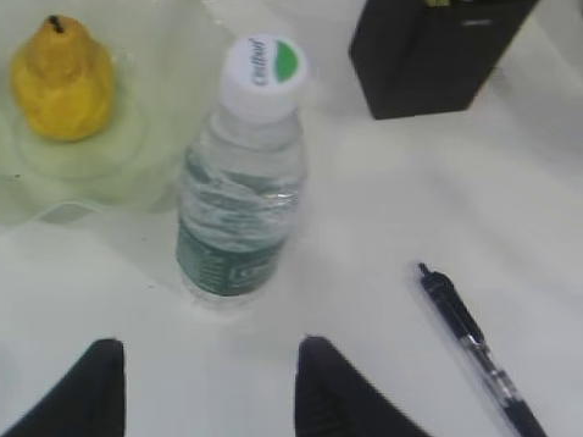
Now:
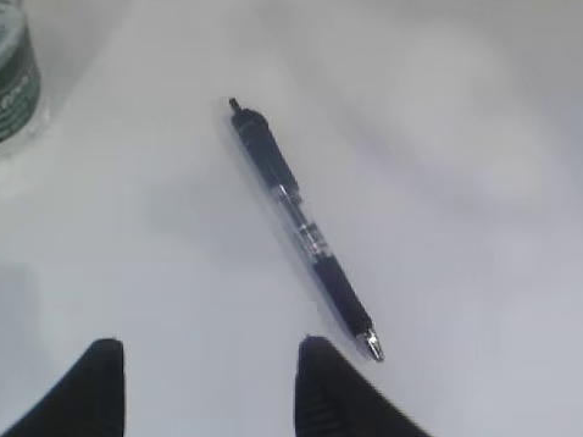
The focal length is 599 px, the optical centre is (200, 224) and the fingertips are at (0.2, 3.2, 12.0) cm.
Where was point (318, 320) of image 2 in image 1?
out of view
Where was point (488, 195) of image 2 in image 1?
out of view
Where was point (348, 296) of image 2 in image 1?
out of view
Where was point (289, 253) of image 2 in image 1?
[481, 397]
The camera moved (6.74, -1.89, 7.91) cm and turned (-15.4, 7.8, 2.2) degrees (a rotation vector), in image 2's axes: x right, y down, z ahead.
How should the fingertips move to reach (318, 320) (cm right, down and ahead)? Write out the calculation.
Match in image 1: out of view, so can't triangulate
Estimated depth ≈ 28.1 cm
Right of the camera = (x − centre x) × depth ÷ focal length = (318 − 200) × 28.1 ÷ 599 = 5.5 cm
Down from the camera = (y − centre y) × depth ÷ focal length = (320 − 224) × 28.1 ÷ 599 = 4.5 cm
From the fingertips = (right, down, depth) − fingertips = (5.5, 4.5, 28.1) − (0.2, 3.2, 12.0) = (5.3, 1.3, 16.1) cm
Between the fingers? no
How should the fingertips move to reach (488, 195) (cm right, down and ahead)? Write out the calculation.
Match in image 1: out of view, so can't triangulate
Estimated depth ≈ 31.3 cm
Right of the camera = (x − centre x) × depth ÷ focal length = (488 − 200) × 31.3 ÷ 599 = 15.0 cm
Down from the camera = (y − centre y) × depth ÷ focal length = (195 − 224) × 31.3 ÷ 599 = -1.5 cm
From the fingertips = (right, down, depth) − fingertips = (15.0, -1.5, 31.3) − (0.2, 3.2, 12.0) = (14.8, -4.7, 19.3) cm
Between the fingers? no
